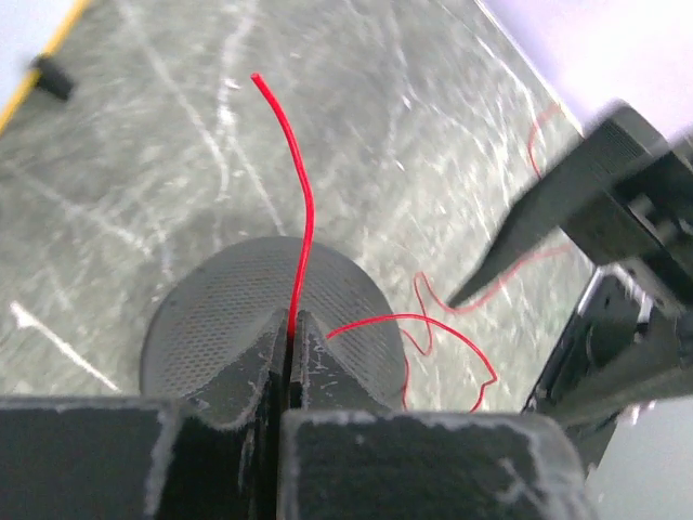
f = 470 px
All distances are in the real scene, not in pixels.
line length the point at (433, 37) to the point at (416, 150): 15 cm
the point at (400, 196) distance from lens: 49 cm
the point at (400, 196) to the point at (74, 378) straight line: 34 cm
